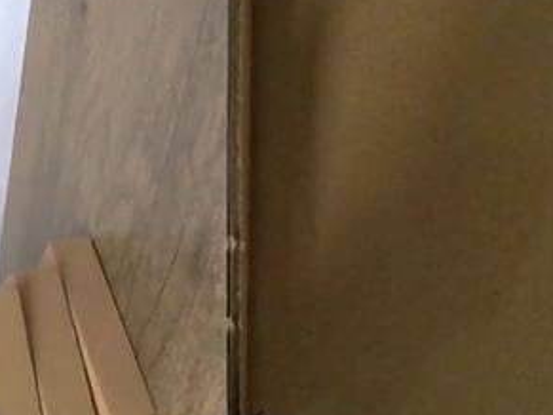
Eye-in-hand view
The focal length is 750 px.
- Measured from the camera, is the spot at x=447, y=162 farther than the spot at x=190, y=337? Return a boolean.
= false
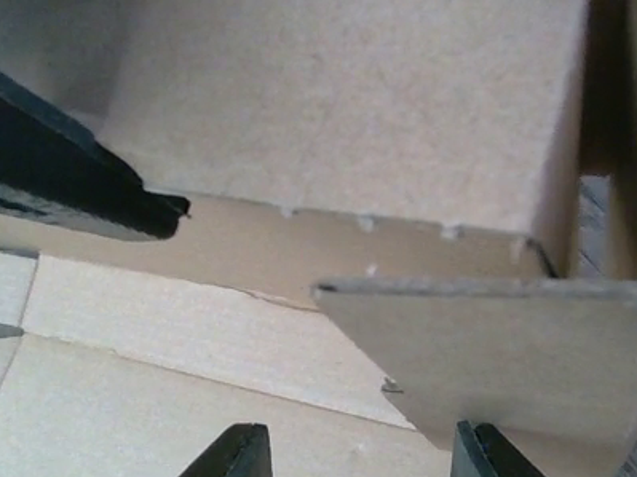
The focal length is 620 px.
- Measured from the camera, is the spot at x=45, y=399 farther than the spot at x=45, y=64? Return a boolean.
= true
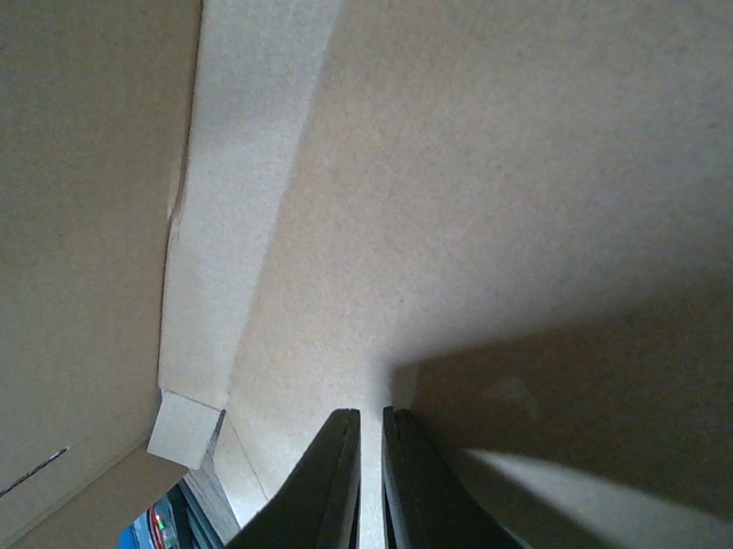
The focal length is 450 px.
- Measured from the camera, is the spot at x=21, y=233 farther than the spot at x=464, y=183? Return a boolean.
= true
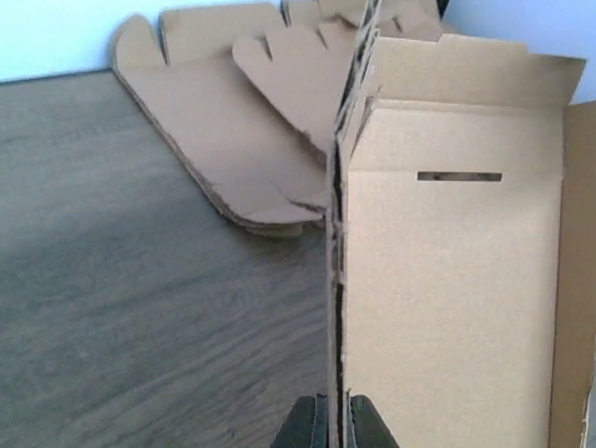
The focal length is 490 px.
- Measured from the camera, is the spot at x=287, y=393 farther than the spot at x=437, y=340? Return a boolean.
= true
